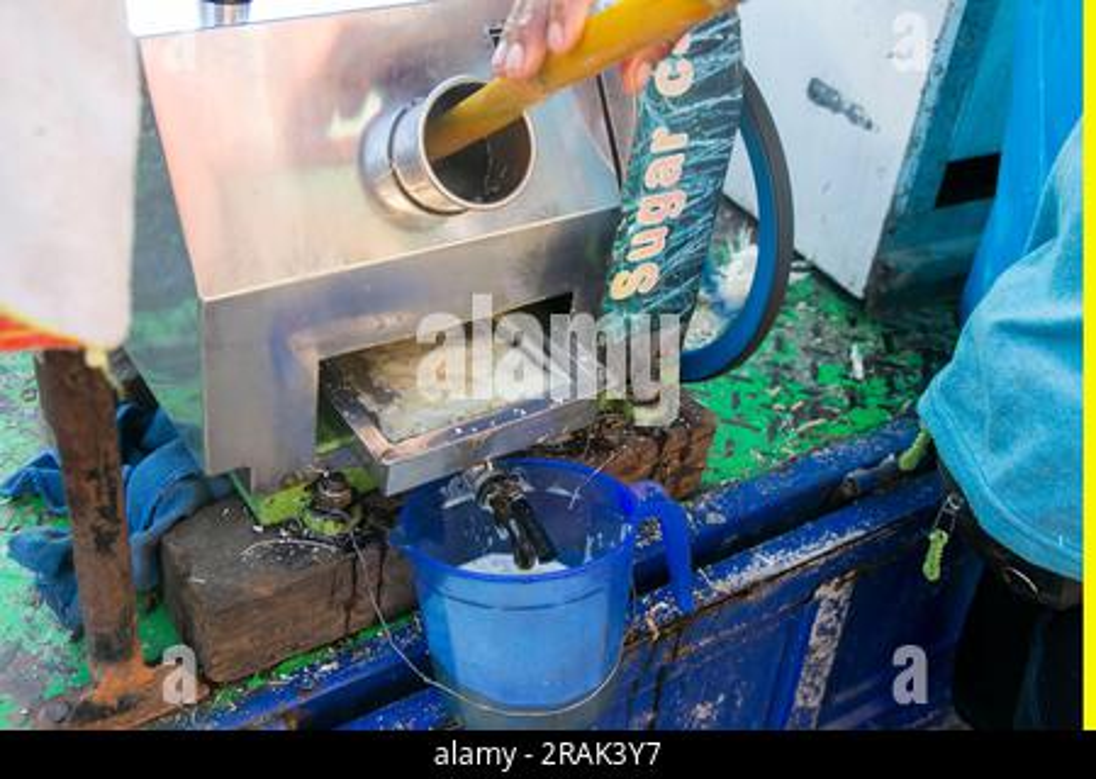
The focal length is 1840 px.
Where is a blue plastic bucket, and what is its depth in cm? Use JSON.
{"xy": [534, 612], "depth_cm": 131.8}
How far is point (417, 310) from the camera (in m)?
1.309
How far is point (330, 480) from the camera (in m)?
1.392
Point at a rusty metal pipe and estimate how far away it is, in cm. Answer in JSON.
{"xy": [93, 502], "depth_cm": 121.3}
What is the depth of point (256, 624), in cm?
134.5
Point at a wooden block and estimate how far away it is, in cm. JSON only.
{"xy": [332, 587], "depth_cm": 137.3}
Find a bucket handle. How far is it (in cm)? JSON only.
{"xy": [670, 539], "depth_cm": 139.9}
